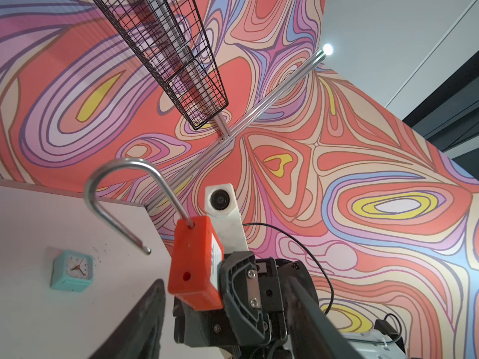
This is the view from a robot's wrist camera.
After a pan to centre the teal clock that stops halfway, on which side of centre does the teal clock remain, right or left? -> left
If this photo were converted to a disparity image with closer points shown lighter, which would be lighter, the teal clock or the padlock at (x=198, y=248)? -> the padlock
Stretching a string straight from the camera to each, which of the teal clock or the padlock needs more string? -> the teal clock
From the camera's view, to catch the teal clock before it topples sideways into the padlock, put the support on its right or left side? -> right
